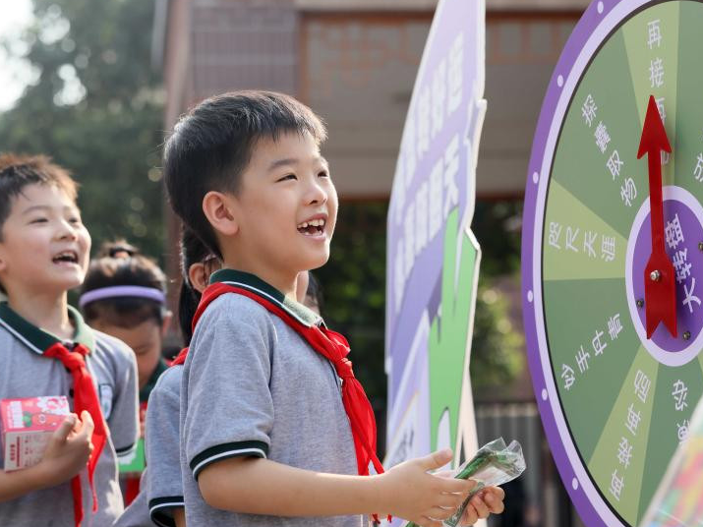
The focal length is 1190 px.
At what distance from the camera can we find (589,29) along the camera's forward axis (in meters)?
2.14

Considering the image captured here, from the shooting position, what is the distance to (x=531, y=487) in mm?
11865

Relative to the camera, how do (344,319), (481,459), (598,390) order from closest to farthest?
(481,459) < (598,390) < (344,319)

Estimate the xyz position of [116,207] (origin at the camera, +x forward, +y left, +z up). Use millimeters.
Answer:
(19299, 3799, 899)

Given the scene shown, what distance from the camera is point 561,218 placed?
2217 millimetres

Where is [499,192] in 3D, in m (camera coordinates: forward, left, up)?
(11.03, -1.38, 0.66)

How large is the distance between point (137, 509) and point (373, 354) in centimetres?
947

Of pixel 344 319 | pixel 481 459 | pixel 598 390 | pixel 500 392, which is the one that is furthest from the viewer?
pixel 500 392

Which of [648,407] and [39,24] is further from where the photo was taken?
[39,24]

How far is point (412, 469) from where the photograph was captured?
166cm

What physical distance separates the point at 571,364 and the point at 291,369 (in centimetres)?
60

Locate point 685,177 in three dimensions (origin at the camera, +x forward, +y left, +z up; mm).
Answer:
(1786, -506, 130)

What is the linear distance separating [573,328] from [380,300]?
31.3 feet

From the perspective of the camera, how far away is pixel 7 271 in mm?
2948

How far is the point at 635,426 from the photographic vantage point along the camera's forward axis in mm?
1930

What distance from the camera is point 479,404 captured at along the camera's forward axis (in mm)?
10404

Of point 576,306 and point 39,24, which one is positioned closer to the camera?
point 576,306

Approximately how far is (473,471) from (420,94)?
67.9 inches

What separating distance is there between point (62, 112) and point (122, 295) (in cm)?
1873

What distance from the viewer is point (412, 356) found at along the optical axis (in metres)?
2.94

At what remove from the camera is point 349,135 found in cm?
1051

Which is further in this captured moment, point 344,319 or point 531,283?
point 344,319

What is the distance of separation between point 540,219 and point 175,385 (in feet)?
2.52
